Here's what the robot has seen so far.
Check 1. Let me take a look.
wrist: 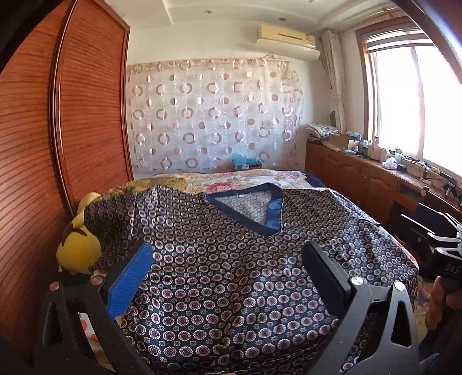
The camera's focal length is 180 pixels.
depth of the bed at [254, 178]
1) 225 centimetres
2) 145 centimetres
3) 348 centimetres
2
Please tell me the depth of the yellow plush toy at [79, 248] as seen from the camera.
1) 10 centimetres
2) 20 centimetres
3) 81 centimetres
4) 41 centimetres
4
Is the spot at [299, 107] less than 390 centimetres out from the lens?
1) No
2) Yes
2
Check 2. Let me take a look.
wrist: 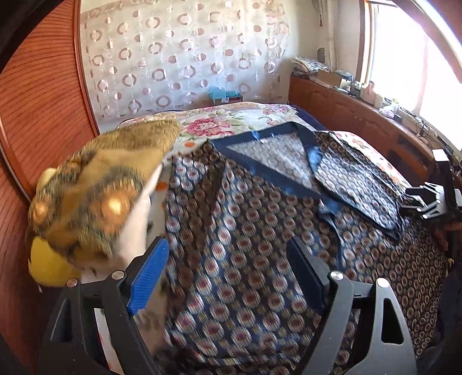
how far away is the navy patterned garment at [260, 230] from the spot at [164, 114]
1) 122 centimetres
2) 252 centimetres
1
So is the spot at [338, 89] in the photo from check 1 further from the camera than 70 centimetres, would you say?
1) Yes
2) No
1
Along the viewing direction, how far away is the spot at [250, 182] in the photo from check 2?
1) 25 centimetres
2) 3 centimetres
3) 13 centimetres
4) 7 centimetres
1
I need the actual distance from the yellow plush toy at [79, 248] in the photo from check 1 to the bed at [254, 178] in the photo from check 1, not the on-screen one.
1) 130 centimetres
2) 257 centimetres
1
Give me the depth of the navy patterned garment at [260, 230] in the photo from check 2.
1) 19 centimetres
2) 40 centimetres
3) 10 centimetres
1
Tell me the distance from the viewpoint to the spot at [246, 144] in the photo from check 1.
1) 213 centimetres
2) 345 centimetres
1
